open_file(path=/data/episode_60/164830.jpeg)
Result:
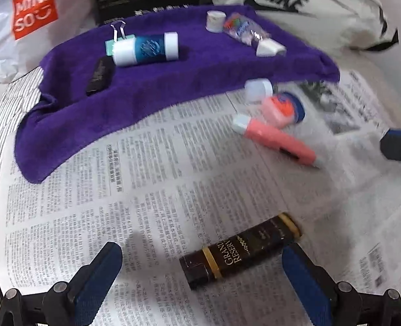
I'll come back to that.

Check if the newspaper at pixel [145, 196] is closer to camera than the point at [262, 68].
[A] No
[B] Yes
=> [B]
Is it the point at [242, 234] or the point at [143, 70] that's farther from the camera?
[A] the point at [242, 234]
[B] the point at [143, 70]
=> [B]
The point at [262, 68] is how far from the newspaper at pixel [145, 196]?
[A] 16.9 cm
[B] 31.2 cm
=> [A]
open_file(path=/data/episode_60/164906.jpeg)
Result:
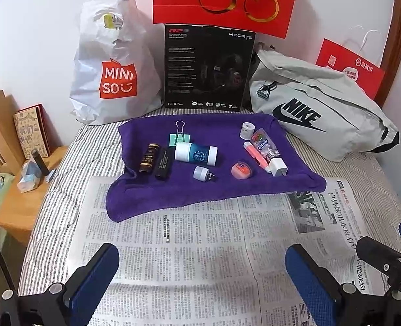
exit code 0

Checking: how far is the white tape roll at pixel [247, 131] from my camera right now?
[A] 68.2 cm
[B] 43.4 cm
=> [B]
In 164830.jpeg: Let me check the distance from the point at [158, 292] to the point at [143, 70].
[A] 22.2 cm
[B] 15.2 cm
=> [A]
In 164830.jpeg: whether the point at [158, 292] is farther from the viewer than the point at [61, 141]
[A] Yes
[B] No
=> [B]
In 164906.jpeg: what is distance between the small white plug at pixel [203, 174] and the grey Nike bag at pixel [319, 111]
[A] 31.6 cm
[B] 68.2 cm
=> [A]
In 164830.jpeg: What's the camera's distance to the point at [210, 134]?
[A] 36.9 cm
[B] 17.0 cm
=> [B]
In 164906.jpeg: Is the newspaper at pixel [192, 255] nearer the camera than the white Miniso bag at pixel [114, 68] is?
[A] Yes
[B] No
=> [A]
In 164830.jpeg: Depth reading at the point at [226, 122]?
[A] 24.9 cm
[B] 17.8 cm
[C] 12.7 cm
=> [B]
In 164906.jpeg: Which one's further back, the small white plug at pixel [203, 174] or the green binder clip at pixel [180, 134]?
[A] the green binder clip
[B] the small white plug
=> [A]
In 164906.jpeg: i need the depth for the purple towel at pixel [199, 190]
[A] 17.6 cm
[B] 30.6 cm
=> [B]
